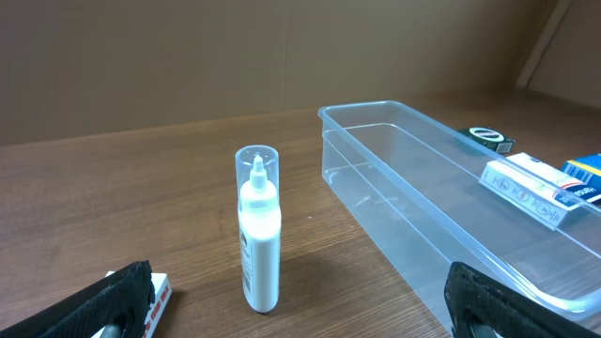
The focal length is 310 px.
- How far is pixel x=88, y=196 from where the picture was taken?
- 381 mm
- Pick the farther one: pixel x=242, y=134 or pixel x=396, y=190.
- Pixel x=242, y=134
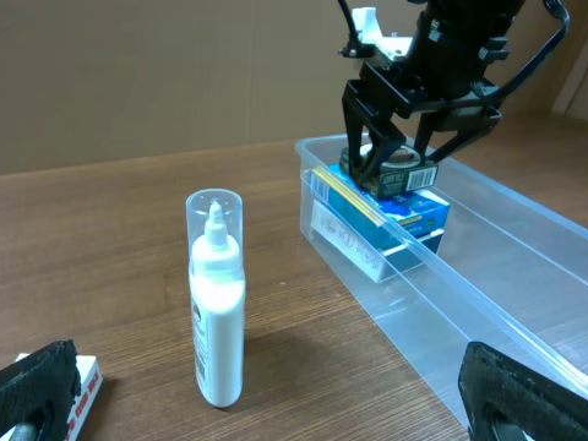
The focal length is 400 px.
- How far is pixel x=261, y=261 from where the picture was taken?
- 389 mm
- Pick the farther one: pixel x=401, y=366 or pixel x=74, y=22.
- Pixel x=74, y=22
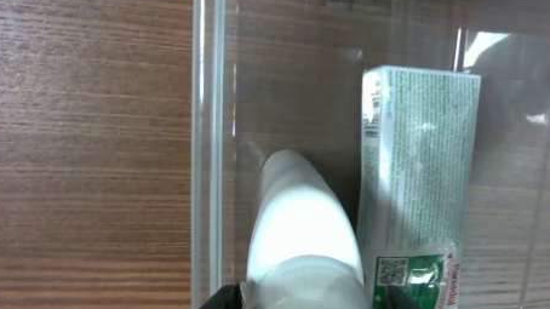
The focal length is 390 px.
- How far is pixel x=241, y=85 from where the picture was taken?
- 190 mm
